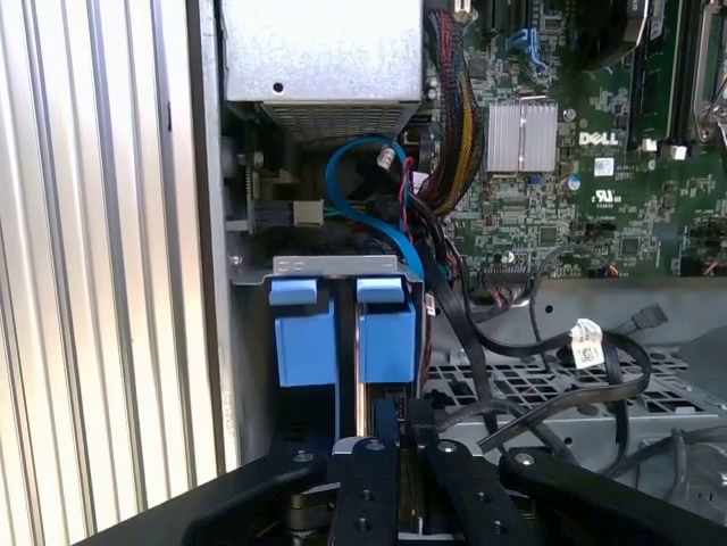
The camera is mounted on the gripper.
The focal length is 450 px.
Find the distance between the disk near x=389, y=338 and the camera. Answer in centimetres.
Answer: 16.5
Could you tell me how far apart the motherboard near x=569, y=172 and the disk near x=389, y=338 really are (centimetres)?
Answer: 19.7
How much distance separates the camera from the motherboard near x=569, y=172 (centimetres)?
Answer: 28.8
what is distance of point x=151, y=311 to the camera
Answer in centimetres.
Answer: 31.8
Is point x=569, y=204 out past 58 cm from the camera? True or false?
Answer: False
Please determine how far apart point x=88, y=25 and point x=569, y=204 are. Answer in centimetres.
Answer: 33.6
